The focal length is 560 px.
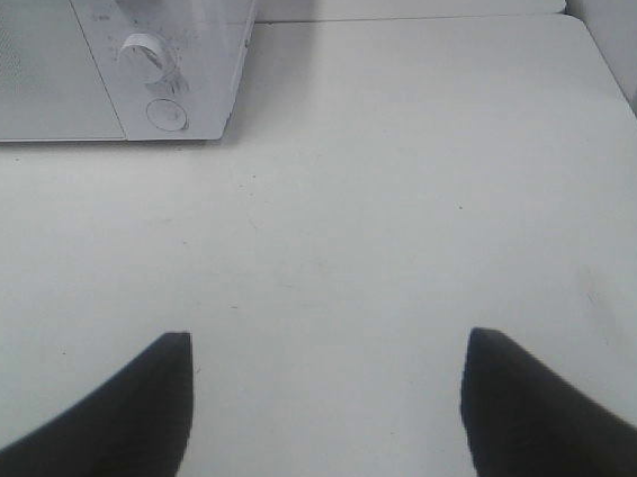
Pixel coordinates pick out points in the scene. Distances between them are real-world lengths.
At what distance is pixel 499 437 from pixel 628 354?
33.9 cm

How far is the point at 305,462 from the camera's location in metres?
0.35

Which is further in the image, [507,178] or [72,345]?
[507,178]

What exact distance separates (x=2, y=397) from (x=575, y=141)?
52.1 cm

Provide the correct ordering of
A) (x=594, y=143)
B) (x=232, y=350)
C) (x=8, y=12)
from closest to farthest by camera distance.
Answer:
(x=232, y=350) → (x=8, y=12) → (x=594, y=143)

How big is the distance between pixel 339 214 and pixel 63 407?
0.829 ft

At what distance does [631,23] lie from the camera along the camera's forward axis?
561 mm

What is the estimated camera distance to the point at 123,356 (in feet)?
1.34

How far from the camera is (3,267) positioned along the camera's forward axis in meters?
0.47

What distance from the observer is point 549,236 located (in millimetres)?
457

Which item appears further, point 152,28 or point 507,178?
point 507,178

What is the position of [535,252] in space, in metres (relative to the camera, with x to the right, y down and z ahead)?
(0.173, 0.011, 0.448)

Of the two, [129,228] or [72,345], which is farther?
[129,228]

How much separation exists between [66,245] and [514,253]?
0.37m

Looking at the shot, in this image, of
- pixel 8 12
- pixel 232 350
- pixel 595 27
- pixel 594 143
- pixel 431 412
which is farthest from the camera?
pixel 595 27

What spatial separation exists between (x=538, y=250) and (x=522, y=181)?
0.08 m

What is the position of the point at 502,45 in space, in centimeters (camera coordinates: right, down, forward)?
(21.2, -22.2, 64.2)

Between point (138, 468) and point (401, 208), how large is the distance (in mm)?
413

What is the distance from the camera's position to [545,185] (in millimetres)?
496

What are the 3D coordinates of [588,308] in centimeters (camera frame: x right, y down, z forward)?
(19.7, 5.1, 41.2)

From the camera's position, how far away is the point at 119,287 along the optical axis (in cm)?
44.9

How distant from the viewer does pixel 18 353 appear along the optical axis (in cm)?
41.7

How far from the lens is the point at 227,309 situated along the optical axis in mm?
429
